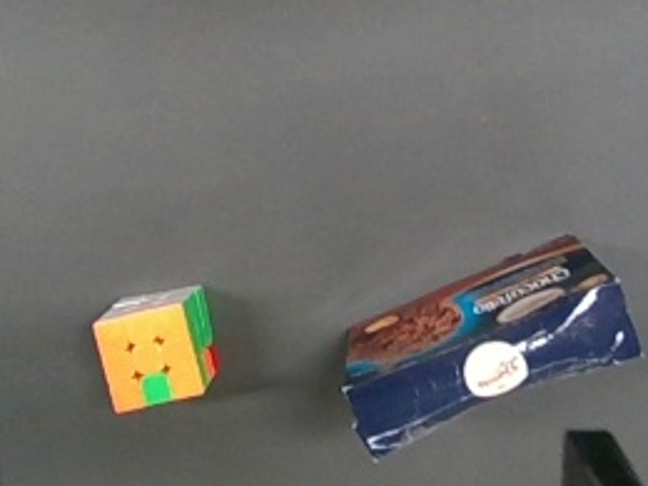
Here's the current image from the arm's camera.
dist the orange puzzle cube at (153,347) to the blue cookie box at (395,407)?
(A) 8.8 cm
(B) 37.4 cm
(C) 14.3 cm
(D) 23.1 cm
(C) 14.3 cm
